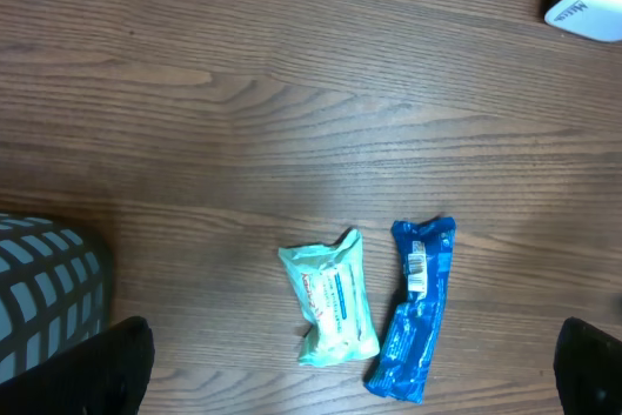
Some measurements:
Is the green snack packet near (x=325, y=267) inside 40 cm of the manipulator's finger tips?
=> Yep.
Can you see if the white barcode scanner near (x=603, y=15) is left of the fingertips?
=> Nope.
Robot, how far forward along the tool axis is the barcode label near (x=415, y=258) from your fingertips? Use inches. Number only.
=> 9.1
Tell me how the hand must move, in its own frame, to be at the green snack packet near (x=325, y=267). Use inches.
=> 0.9 to the left; 5.2 down; 8.6 forward
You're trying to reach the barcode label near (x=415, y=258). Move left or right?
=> right
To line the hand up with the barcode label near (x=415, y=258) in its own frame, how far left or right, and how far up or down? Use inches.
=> 2.5 to the right; 5.2 down
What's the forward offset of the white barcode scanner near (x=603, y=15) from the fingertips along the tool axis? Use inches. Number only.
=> 12.2
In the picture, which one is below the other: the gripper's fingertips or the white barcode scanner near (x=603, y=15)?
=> The gripper's fingertips.
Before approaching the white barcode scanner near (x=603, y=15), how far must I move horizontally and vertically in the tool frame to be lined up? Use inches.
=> 9.0 to the right; 3.0 up
